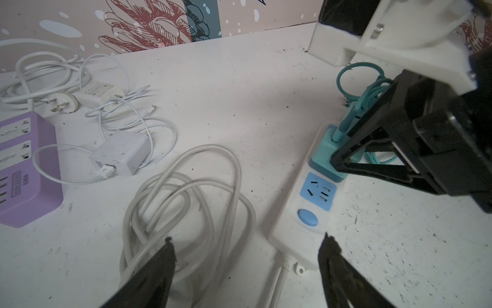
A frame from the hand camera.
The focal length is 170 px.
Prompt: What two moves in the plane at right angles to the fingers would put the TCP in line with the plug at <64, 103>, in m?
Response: Shift it 0.297 m left and 0.024 m up.

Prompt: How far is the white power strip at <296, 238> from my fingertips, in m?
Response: Around 0.093 m to the white power strip at <296, 238>.

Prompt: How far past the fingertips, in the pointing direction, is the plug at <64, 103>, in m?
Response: Roughly 0.231 m ahead of the tips.

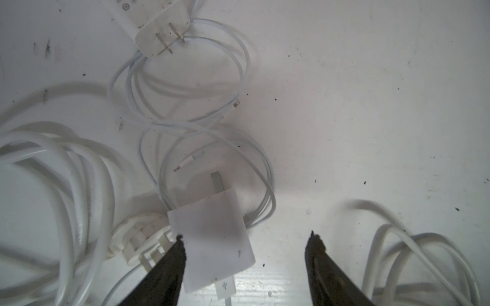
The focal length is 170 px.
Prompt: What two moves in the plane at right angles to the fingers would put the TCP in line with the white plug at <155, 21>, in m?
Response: Shift it 0.061 m left and 0.109 m up.

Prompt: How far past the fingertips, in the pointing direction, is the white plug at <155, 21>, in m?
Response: Roughly 0.088 m ahead of the tips.

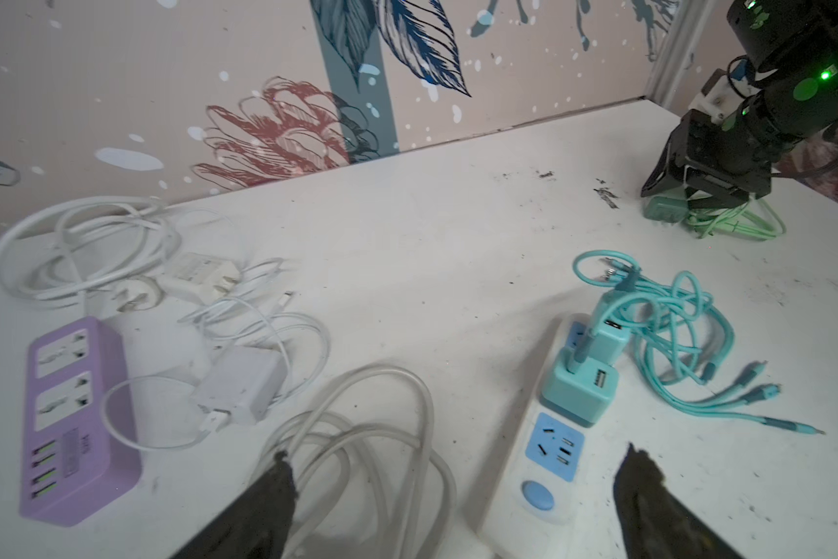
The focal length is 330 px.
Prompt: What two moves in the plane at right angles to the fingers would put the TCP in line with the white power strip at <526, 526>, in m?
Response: Shift it 0.048 m right and 0.126 m down.

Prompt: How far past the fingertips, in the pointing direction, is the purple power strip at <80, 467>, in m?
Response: Roughly 0.089 m ahead of the tips.

